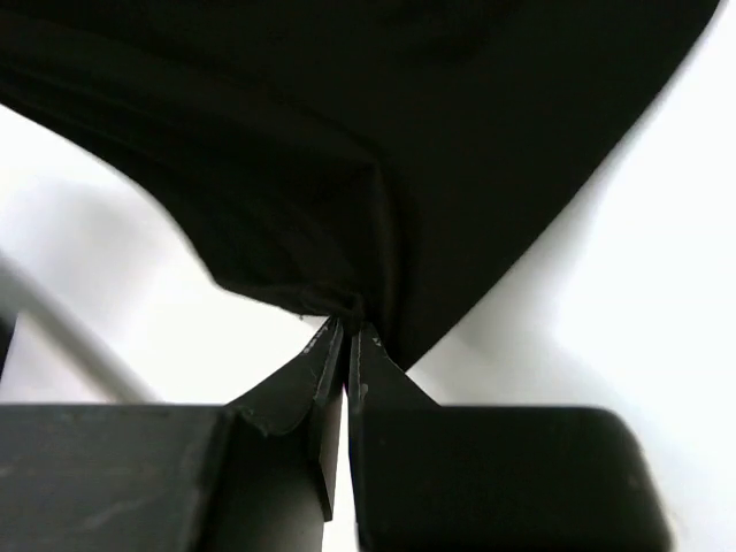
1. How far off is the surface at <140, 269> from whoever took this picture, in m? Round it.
Roughly 0.36 metres.
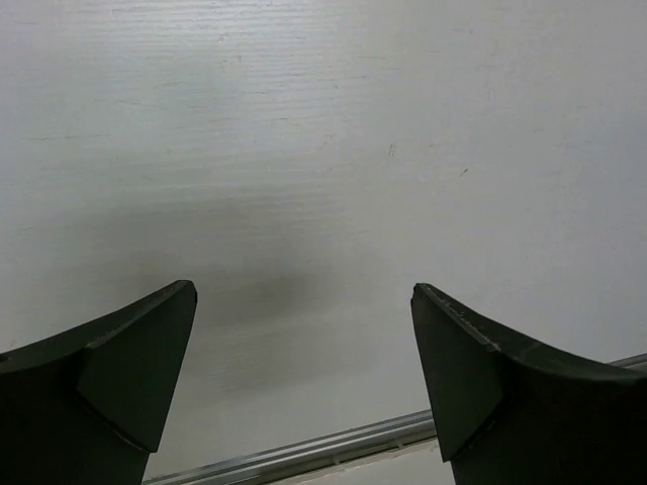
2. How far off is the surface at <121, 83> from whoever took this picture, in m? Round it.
Roughly 0.18 metres.
